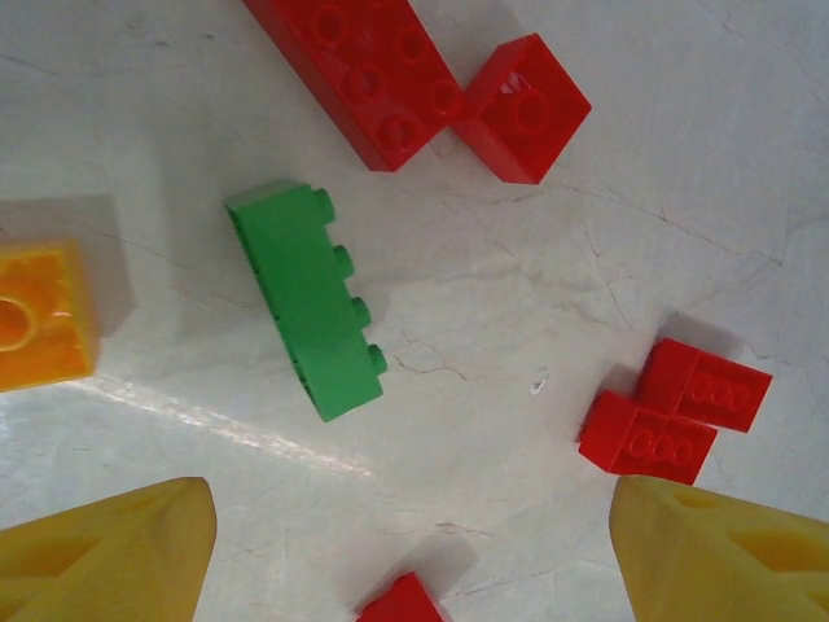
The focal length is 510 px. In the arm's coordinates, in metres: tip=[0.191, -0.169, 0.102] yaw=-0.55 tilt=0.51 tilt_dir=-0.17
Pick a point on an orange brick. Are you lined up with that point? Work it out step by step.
Orange brick: pixel (47, 316)
Where the gripper would land: (317, 393)
Offset right in the picture ≈ -0.060 m
Offset up in the picture ≈ 0.028 m
Picture right, in the arm's axes = (cos(yaw), sin(yaw)) = (cos(-0.55), sin(-0.55)) = (0.853, -0.523)
Picture up, in the arm's axes = (-sin(yaw), cos(yaw)) = (0.523, 0.853)
Move = offset right × picture right + offset up × picture up = -0.060 × (0.853, -0.523) + 0.028 × (0.523, 0.853) = (-0.037, 0.055) m
New position = tip + move = (0.191, -0.169) + (-0.037, 0.055) = (0.154, -0.114) m
Distance to move = √((-0.037)² + 0.055²) = 0.066 m
Lined up (within 0.02 m)? 0.066 ≥ 0.02, so no
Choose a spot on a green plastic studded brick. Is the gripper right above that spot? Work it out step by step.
Green plastic studded brick: pixel (280, 219)
Where the gripper would land: (317, 393)
Offset right in the picture ≈ -0.007 m
Offset up in the picture ≈ 0.048 m
Picture right, in the arm's axes = (cos(yaw), sin(yaw)) = (cos(-0.55), sin(-0.55)) = (0.853, -0.523)
Picture up, in the arm's axes = (-sin(yaw), cos(yaw)) = (0.523, 0.853)
Move = offset right × picture right + offset up × picture up = -0.007 × (0.853, -0.523) + 0.048 × (0.523, 0.853) = (0.019, 0.045) m
New position = tip + move = (0.191, -0.169) + (0.019, 0.045) = (0.210, -0.124) m
Distance to move = √(0.019² + 0.045²) = 0.049 m
Lined up (within 0.02 m)? 0.049 ≥ 0.02, so no
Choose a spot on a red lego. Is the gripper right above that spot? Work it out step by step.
Red lego: pixel (527, 109)
Where the gripper would land: (317, 393)
Offset right in the picture ≈ 0.071 m
Offset up in the picture ≈ 0.077 m
Picture right, in the arm's axes = (cos(yaw), sin(yaw)) = (cos(-0.55), sin(-0.55)) = (0.853, -0.523)
Picture up, in the arm's axes = (-sin(yaw), cos(yaw)) = (0.523, 0.853)
Move = offset right × picture right + offset up × picture up = 0.071 × (0.853, -0.523) + 0.077 × (0.523, 0.853) = (0.101, 0.029) m
New position = tip + move = (0.191, -0.169) + (0.101, 0.029) = (0.292, -0.140) m
Distance to move = √(0.101² + 0.029²) = 0.105 m
Lined up (within 0.02 m)? 0.105 ≥ 0.02, so no
